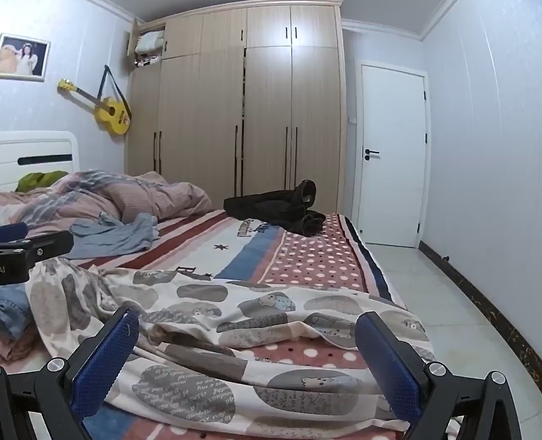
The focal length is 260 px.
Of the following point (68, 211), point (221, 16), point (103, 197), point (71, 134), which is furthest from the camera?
point (221, 16)

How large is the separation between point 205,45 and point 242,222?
6.311 feet

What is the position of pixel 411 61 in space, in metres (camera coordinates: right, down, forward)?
(1.614, -1.788, 2.195)

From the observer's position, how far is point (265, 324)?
38.1cm

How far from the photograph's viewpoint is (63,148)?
144.6 centimetres

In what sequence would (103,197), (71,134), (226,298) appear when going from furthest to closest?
(71,134)
(103,197)
(226,298)

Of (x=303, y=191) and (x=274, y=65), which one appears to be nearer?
(x=303, y=191)

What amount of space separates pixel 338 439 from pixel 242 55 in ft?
8.180

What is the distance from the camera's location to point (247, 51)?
6.446 feet

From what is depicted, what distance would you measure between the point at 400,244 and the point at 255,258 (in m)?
2.473

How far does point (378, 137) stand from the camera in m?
2.474

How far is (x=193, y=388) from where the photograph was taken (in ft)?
0.761

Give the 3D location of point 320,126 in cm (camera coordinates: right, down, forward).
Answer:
(42.1, -78.1, 203.2)

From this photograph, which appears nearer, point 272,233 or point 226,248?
point 226,248

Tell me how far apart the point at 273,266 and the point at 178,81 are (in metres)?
2.220

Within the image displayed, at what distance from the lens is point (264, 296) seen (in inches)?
18.80

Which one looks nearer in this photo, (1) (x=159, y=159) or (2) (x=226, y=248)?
(2) (x=226, y=248)

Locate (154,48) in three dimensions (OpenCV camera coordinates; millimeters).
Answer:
(-1128, -1791, 2028)

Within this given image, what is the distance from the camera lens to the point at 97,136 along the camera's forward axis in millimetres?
1923

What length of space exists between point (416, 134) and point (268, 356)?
2832 mm

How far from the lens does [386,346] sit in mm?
83

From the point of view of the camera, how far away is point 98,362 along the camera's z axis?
0.066 m

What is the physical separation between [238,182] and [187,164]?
0.516 meters
